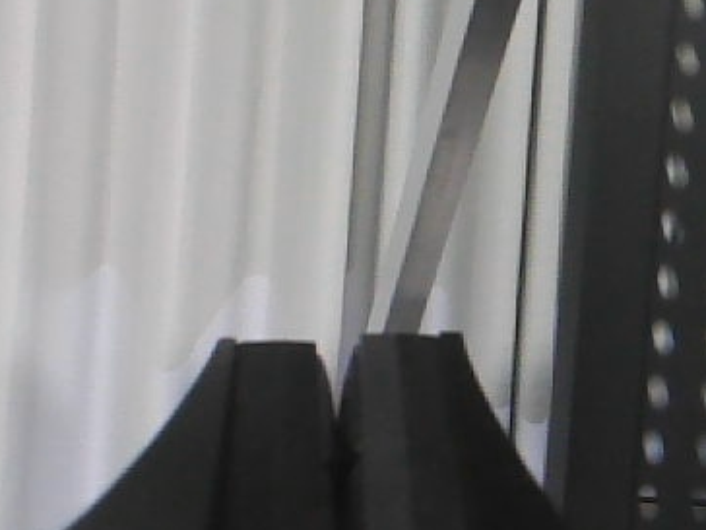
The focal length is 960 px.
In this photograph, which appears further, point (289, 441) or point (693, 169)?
point (693, 169)

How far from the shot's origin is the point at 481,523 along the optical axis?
8.5 centimetres

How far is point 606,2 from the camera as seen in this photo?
10.76 inches

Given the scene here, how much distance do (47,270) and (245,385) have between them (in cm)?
90.8

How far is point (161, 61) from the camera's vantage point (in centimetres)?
91.7

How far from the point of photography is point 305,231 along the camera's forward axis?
981 mm

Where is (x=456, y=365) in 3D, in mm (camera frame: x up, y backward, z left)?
(-11, -107, -11)

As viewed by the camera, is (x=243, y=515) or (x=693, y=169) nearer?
(x=243, y=515)

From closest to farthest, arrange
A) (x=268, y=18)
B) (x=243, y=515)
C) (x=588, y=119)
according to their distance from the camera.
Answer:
(x=243, y=515) < (x=588, y=119) < (x=268, y=18)

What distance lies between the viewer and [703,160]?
28.3 cm

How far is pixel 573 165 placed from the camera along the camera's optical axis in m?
0.279

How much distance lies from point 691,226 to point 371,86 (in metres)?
0.721

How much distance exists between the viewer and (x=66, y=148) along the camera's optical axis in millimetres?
921

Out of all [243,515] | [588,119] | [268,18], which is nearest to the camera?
[243,515]

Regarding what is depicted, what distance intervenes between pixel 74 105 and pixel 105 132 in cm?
4.0

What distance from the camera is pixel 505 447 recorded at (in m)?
0.096

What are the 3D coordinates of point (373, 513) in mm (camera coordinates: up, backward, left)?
(-21, -86, -2)

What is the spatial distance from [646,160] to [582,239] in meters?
0.030

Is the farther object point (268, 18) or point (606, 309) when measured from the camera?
point (268, 18)

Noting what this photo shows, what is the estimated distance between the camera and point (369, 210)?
0.983 m

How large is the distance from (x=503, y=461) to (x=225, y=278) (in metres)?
0.895

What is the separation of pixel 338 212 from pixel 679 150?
0.708 m

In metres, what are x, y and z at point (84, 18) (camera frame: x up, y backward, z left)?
(0.240, -0.908, 0.263)
